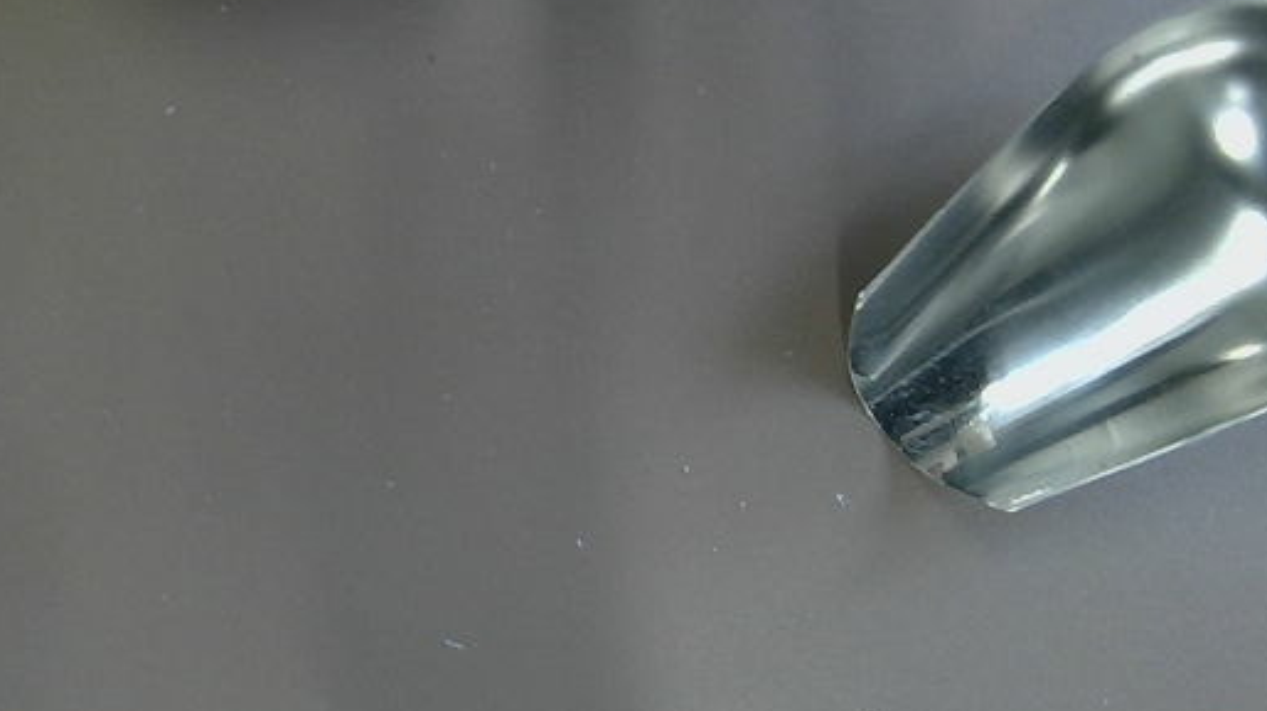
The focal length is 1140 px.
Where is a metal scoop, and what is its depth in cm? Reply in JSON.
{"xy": [1169, 262], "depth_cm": 28.6}
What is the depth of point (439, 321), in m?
0.327
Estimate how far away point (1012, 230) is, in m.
0.289
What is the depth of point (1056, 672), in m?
0.317
